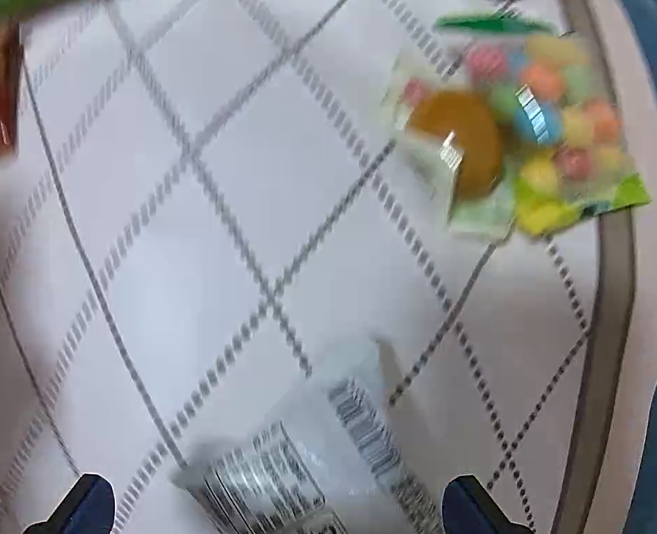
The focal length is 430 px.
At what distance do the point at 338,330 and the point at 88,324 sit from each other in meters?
0.093

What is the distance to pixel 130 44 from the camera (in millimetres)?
162

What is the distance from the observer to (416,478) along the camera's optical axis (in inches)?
5.13

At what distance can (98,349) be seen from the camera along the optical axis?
141mm

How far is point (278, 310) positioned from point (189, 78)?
10.1 centimetres

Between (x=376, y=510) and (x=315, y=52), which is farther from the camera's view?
(x=315, y=52)

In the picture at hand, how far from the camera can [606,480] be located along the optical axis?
14.0 centimetres

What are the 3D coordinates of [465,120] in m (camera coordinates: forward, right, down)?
(0.145, 0.050, -0.054)

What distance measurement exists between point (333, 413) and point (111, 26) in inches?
7.86

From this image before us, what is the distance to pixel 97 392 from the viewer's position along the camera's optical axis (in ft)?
0.457

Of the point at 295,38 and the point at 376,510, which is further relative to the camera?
the point at 295,38

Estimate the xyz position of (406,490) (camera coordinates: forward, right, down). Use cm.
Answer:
(12.8, 2.8, 7.3)

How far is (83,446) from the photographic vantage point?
0.449 feet

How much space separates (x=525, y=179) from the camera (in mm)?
151

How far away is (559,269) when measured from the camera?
0.154 metres

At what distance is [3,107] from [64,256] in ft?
0.341
